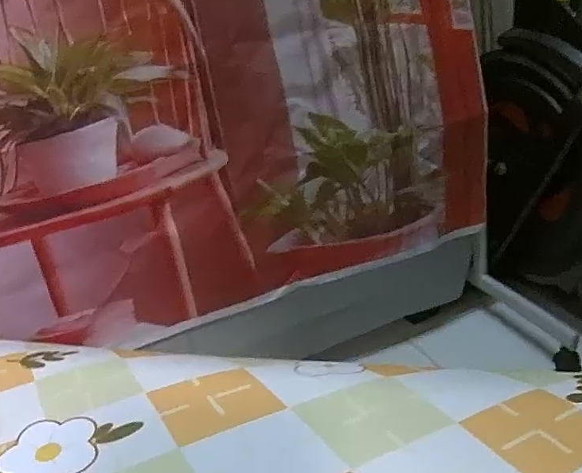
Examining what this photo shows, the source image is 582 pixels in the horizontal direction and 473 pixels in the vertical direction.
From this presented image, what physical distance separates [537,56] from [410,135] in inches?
11.79

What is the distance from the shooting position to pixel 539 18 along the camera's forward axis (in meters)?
0.98

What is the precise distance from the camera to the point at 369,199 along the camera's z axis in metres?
1.02

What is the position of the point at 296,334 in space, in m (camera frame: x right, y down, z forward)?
(0.010, 0.172, 1.043)

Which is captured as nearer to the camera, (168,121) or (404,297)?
(168,121)

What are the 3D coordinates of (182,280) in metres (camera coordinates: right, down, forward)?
(-0.168, 0.068, 0.913)

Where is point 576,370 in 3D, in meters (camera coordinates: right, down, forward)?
(0.540, 0.213, 0.998)

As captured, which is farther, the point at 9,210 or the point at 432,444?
the point at 9,210

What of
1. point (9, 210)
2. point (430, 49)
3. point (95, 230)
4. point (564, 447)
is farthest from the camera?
point (430, 49)

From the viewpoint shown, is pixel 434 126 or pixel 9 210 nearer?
pixel 9 210

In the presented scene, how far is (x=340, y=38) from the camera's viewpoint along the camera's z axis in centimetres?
91.6

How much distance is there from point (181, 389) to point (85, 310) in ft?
2.01

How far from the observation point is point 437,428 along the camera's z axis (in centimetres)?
24.7

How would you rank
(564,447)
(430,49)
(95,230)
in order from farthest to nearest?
1. (430,49)
2. (95,230)
3. (564,447)

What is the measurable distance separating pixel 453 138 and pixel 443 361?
1.355 ft

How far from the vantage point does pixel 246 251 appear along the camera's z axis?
950 millimetres

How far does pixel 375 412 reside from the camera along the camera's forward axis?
0.862 feet

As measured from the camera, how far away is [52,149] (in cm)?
77.1

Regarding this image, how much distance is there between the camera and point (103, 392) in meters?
0.30

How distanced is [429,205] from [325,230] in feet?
0.72

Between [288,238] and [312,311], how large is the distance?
0.489 ft

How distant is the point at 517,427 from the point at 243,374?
0.14 metres

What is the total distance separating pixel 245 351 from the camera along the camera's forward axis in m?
1.01
